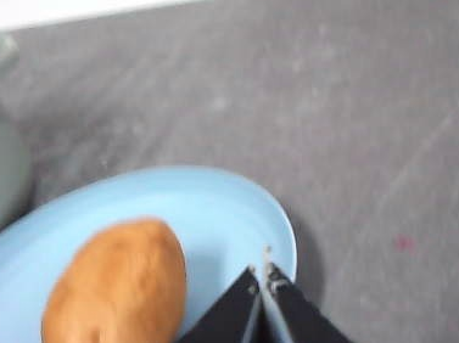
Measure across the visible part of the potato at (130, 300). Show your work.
Physical span ≈ 6.0 cm
Edges: (49, 300), (184, 300)
Span in the image = 184 − 49 = 135 px
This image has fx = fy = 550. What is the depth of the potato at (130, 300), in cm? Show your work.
Depth = focal length × physical span / span in the image = 550 × 6.0 / 135 = 24.4 cm
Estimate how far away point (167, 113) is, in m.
0.49
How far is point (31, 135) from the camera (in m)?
0.52
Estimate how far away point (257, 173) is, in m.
0.38
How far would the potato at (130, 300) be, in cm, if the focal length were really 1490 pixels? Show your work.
Depth = focal length × physical span / span in the image = 1490 × 6.0 / 135 = 66.2 cm
